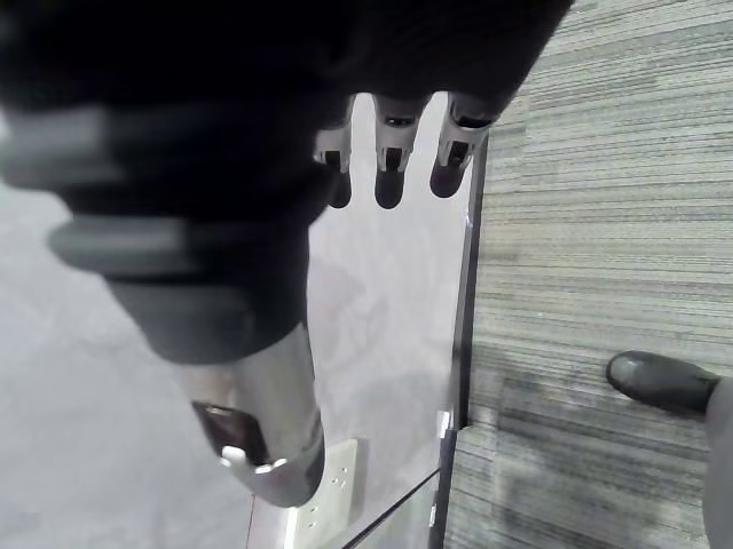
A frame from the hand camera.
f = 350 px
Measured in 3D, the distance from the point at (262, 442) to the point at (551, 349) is 56.1 cm.
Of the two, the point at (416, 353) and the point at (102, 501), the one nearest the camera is the point at (102, 501).
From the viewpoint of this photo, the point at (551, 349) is 53.2 cm away.
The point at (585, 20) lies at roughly 57.4 cm from the camera.
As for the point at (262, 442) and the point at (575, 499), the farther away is the point at (575, 499).
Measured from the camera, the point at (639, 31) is 53.0 cm away.
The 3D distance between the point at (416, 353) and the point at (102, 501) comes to 33.9 cm.
